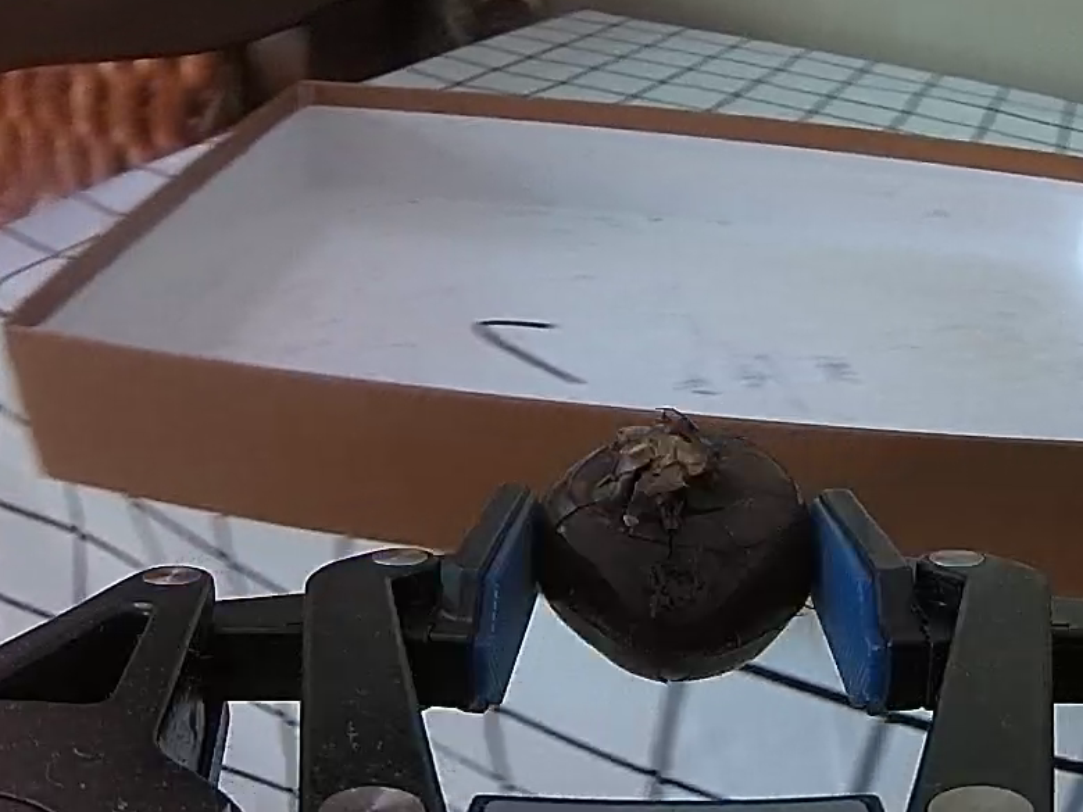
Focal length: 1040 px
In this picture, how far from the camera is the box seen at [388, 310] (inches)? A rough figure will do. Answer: 13 in
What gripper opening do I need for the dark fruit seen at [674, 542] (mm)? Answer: 35 mm
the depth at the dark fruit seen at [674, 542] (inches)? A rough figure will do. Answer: 5 in
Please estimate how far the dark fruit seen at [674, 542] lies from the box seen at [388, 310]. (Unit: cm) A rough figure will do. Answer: 22 cm
